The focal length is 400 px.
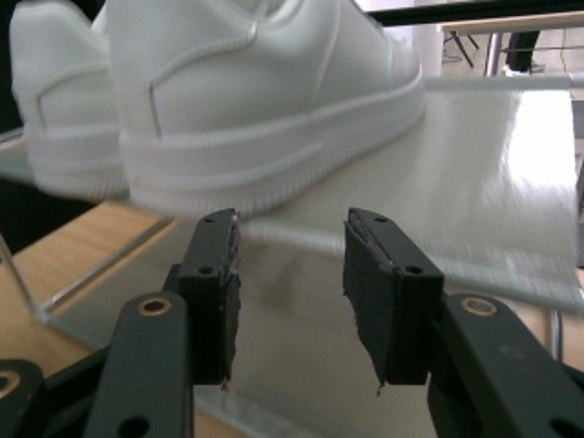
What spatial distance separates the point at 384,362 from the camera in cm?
8.0

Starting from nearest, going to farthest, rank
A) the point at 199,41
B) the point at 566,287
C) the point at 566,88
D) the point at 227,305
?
the point at 227,305 → the point at 566,287 → the point at 199,41 → the point at 566,88

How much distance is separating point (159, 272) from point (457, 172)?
370 millimetres

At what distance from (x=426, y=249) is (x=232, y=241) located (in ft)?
0.313

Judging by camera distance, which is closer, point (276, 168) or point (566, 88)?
point (276, 168)

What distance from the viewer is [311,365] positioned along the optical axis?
0.345 m

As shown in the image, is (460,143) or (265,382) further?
(265,382)

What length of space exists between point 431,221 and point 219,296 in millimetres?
129

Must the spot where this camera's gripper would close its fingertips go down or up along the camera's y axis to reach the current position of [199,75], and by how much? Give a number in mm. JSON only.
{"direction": "up", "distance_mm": 73}

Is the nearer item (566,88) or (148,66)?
(148,66)

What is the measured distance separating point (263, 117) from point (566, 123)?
187 mm

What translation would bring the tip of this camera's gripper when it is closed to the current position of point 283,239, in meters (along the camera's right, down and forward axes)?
(-0.003, 0.003, 0.070)

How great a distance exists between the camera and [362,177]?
0.738ft

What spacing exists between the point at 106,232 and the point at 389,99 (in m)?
0.474

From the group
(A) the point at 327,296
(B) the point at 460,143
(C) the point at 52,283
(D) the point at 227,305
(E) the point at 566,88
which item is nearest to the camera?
(D) the point at 227,305

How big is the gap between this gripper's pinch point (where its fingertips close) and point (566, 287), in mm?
89

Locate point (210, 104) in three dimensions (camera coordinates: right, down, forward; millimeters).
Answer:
(-38, -54, 184)

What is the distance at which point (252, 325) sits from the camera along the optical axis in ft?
1.277

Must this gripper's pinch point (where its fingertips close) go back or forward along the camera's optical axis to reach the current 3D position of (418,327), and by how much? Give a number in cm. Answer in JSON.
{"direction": "back", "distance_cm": 3.5}

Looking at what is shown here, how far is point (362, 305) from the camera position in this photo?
0.303ft

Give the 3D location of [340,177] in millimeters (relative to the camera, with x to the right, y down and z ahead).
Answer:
(27, -23, 228)

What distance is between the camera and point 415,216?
183mm

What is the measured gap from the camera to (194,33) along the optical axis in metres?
0.177

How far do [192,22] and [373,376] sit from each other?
29.0 cm

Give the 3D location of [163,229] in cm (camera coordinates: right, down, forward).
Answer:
(-18.7, 1.5, 56.2)

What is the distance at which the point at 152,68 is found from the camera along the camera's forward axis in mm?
181

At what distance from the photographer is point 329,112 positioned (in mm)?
220
